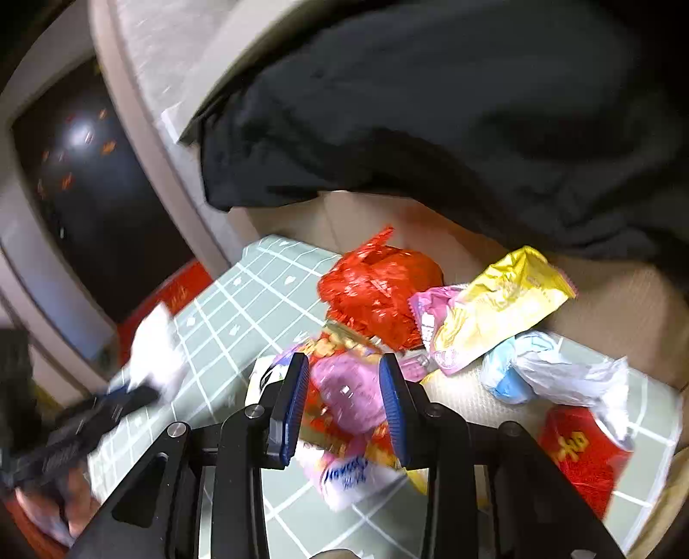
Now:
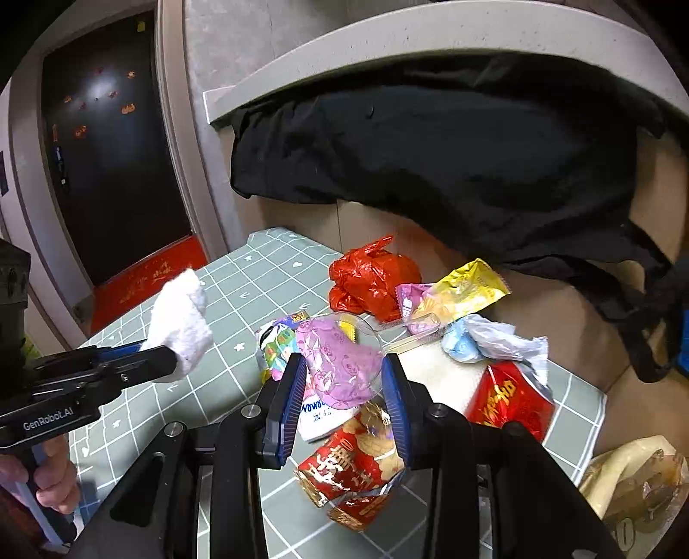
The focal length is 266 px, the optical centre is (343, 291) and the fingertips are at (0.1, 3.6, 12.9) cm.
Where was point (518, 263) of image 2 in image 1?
[584, 246]
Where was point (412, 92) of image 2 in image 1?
[364, 22]
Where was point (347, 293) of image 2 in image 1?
[347, 315]
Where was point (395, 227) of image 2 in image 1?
[396, 213]
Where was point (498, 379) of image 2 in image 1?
[564, 429]
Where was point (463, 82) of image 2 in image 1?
out of view
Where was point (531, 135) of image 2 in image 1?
[563, 37]
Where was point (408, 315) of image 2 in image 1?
[431, 337]
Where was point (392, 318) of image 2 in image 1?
[410, 343]
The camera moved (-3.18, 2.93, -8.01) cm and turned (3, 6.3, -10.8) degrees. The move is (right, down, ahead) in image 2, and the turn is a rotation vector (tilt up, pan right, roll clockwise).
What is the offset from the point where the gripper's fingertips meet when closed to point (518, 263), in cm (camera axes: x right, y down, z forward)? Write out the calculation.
Same point in image 1: (584, 246)
Lens distortion: too large to triangulate
Estimated depth ~ 19.4 cm
Right of the camera ~ 15.3 cm
Down from the camera ~ -2.4 cm
From the fingertips = (right, down, depth) - fingertips = (15.3, -2.4, 19.4) - (0.1, 3.6, 12.9) = (15.2, -6.0, 6.5) cm
Is that point where the fingertips would close? no
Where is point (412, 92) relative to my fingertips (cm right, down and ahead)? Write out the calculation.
Same point in image 1: (364, 22)
Lens distortion: too large to triangulate
Estimated depth ~ 19.1 cm
Right of the camera ~ 6.6 cm
Down from the camera ~ -18.8 cm
From the fingertips = (right, down, depth) - fingertips = (6.6, -18.8, 19.1) - (0.1, 3.6, 12.9) = (6.5, -22.4, 6.2) cm
Is that point where the fingertips would close? no
